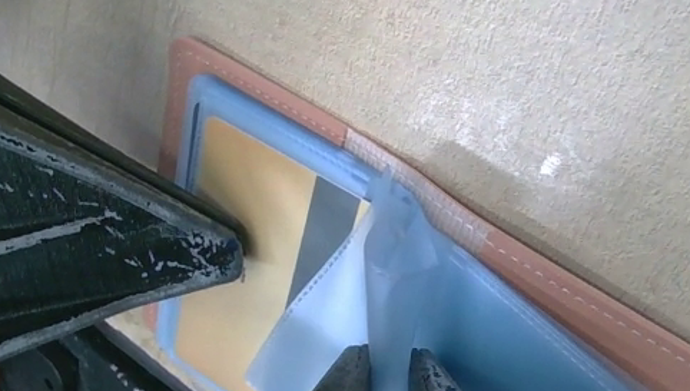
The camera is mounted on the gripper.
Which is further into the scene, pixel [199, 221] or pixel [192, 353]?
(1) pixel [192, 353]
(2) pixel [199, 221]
1
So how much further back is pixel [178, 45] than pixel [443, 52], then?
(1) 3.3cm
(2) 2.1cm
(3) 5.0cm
3
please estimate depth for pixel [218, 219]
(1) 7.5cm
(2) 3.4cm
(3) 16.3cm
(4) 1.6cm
3
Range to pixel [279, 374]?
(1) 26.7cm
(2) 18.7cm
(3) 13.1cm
2
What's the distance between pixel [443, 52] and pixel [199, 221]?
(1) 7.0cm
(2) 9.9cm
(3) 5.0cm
1
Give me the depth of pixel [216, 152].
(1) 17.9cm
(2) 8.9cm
1
